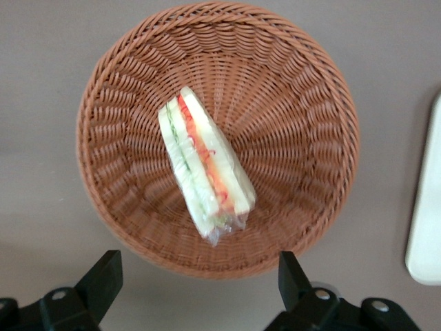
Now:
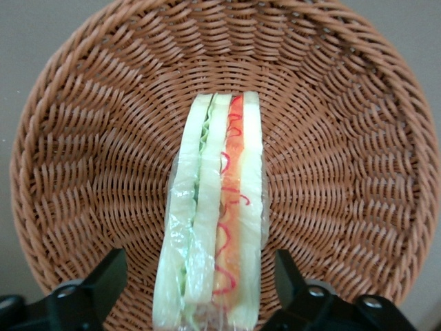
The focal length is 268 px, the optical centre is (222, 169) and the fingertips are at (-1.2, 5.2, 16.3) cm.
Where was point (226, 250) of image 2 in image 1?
[215, 183]
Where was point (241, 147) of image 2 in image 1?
[194, 126]
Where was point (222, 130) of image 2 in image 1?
[182, 123]
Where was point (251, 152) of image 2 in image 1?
[201, 124]
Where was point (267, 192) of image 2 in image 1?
[222, 141]
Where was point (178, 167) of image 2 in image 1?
[171, 156]
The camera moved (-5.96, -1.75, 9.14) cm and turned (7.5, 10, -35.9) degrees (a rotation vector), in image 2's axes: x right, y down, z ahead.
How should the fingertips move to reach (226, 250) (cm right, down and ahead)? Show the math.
Match in image 1: (215, 183)
Lens distortion: small
Corrected for the turn = (215, 183) rotated by (-7.5, -10, 35.9) degrees = (152, 195)
Parallax in x = 152 - 226 = -74 px
Pixels from centre = 152 - 222 = -70 px
Depth = (focal length * move right - pixels from centre * move ahead) / parallax = (268 * (-5.96) - (-70) * 9.14) / (-74) = (-1597.28 - (-639.8)) / (-74) = -957.48 / (-74) = 12.9 cm
Right of the camera = (x - centre x) * depth / focal length = (226 - 222) * 12.9 / 268 = 0.2 cm
Down from the camera = (y - centre y) * depth / focal length = (250 - 169) * 12.9 / 268 = 3.9 cm
From the fingertips = (right, down, depth) - fingertips = (0.2, 3.9, 12.9) - (-1.2, 5.2, 16.3) = (1.4, -1.3, -3.4) cm
Between the fingers? maybe
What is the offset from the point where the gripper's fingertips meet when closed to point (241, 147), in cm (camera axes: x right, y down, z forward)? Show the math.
Match in image 1: (194, 126)
Lens distortion: small
Corrected for the turn = (194, 126) rotated by (-7.5, -10, 35.9) degrees = (170, 136)
Parallax in x = 170 - 241 = -71 px
Pixels from centre = 170 - 222 = -52 px
Depth = (focal length * move right - pixels from centre * move ahead) / parallax = (268 * (-5.96) - (-52) * 9.14) / (-71) = (-1597.28 - (-475.28)) / (-71) = -1122 / (-71) = 15.8 cm
Right of the camera = (x - centre x) * depth / focal length = (241 - 222) * 15.8 / 268 = 1.1 cm
Down from the camera = (y - centre y) * depth / focal length = (147 - 169) * 15.8 / 268 = -1.3 cm
From the fingertips = (right, down, depth) - fingertips = (1.1, -1.3, 15.8) - (-1.2, 5.2, 16.3) = (2.3, -6.5, -0.5) cm
Between the fingers? no
